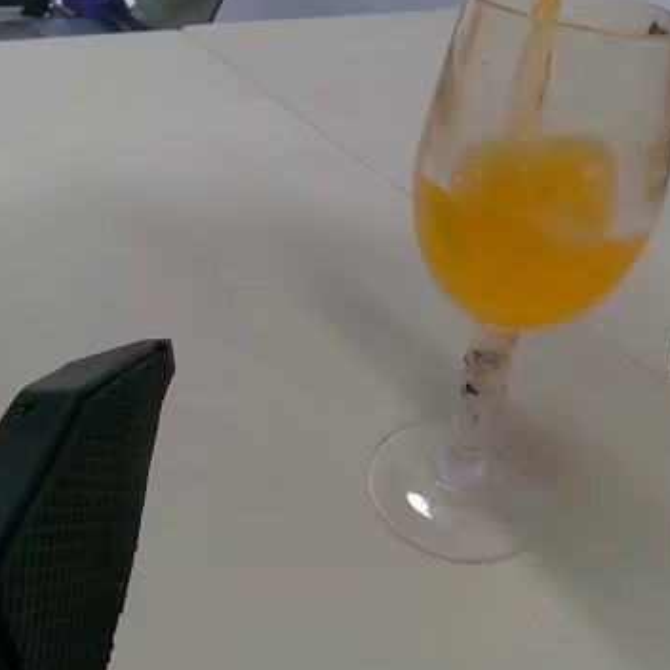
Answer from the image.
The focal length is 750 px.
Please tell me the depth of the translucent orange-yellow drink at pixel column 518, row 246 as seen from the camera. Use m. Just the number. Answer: 0.180
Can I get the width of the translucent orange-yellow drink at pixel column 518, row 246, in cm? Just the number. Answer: 5.0
